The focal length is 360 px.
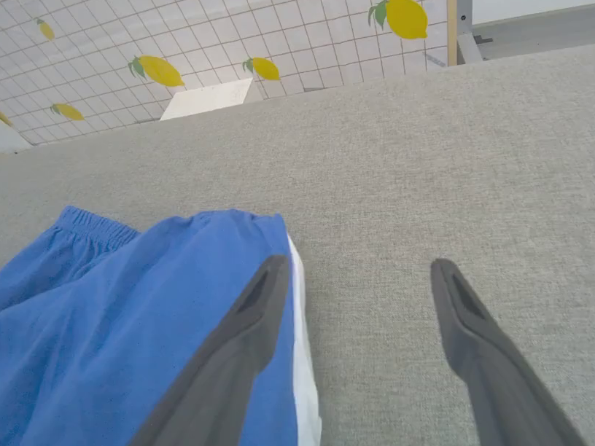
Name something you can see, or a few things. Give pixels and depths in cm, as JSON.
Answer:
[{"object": "garment", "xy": [98, 351], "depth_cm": 20.4}]

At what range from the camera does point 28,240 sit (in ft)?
1.11

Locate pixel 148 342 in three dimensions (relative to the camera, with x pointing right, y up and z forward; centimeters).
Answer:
(-7.6, -6.2, 19.6)

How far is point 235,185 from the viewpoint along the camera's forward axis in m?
0.29

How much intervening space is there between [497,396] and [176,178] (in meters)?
0.30

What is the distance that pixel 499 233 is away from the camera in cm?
18.7

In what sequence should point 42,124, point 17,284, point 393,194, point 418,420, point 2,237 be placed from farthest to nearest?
1. point 42,124
2. point 2,237
3. point 17,284
4. point 393,194
5. point 418,420

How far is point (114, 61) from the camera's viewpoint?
91.5cm

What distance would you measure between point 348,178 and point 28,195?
1.103 feet

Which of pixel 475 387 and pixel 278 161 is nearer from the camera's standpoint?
pixel 475 387

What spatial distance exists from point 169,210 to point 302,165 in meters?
0.11

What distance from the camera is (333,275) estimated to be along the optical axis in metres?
0.21

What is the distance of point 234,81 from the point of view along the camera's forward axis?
0.90m

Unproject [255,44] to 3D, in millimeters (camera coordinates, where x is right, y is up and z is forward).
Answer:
(-88, 392, 816)

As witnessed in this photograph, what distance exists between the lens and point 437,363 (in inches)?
6.27

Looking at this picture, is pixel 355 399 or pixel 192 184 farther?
pixel 192 184

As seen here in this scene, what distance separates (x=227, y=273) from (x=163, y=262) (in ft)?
0.16

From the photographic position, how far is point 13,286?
26.3 centimetres
